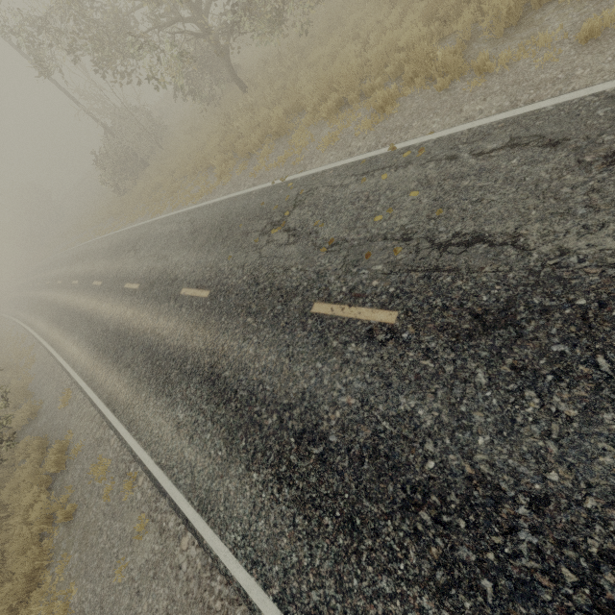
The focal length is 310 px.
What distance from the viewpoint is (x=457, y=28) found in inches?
254

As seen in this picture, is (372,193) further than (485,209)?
Yes

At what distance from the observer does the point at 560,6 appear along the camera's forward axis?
17.5ft

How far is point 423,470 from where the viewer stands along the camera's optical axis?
3.07m

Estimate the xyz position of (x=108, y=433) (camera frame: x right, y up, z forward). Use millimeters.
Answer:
(-5033, -3190, 7762)

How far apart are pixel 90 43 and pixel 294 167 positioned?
9.66 metres

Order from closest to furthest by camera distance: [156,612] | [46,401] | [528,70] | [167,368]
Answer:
1. [156,612]
2. [528,70]
3. [167,368]
4. [46,401]

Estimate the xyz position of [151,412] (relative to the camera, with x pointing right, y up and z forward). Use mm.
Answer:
(-3398, -2290, 6691)

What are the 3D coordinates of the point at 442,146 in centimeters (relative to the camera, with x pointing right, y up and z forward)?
(228, 272, 519)

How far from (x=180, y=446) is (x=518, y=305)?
571 cm

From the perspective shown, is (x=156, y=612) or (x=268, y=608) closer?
(x=268, y=608)

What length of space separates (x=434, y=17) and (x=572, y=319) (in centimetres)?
896

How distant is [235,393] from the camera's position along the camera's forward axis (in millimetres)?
5273

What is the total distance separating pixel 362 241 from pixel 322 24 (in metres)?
12.4

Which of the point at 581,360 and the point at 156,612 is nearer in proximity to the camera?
the point at 581,360

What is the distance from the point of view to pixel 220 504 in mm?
4461

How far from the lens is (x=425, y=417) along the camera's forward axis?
10.8ft

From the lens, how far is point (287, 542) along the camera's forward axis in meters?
3.61

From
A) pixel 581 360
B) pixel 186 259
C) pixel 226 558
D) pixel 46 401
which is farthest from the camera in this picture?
pixel 46 401

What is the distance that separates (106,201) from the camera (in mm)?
26812

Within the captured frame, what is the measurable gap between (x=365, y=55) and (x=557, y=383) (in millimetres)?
10044

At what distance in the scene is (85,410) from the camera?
30.5ft

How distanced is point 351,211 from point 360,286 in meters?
1.82
